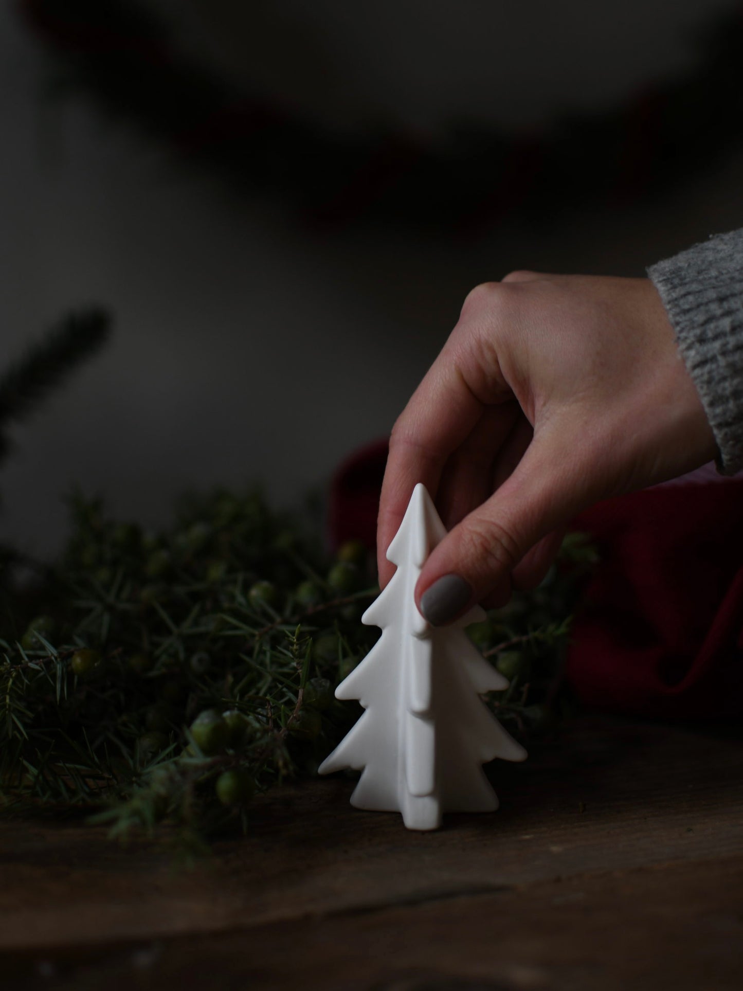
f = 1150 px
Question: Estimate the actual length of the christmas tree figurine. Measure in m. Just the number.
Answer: 0.098

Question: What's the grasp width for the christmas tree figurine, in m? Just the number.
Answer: 0.048

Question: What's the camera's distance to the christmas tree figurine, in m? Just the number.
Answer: 0.318

